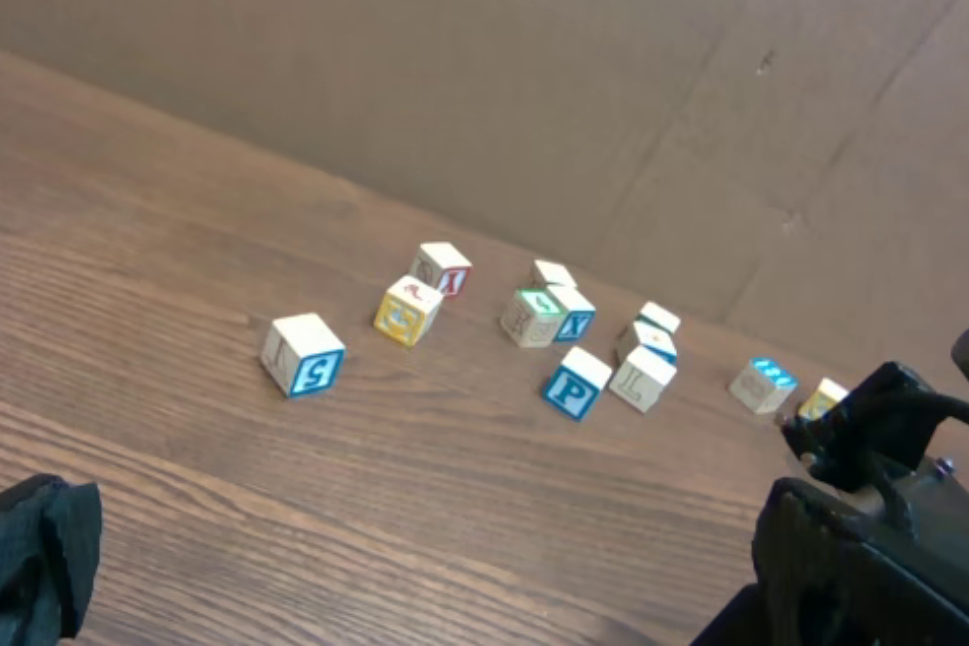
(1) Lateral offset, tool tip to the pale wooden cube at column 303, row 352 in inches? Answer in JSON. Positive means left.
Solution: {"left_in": 2.0}
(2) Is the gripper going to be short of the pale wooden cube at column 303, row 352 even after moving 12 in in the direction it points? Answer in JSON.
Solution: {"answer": false}
